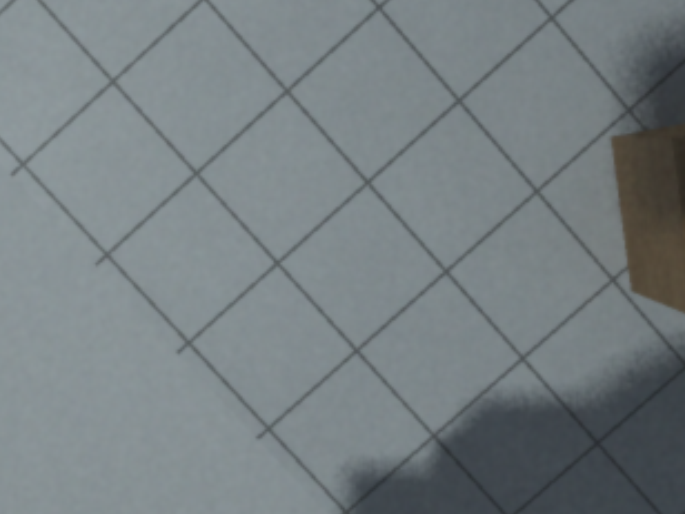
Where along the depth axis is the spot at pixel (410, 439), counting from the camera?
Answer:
26.2 cm
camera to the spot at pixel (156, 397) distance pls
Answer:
25.5 cm
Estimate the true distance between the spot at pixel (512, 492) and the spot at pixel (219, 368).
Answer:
7.4 cm
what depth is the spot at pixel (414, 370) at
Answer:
26.0 cm
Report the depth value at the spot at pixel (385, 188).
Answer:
25.4 cm
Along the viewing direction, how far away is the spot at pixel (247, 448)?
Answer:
25.9 cm
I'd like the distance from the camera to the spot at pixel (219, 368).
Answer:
25.5 cm
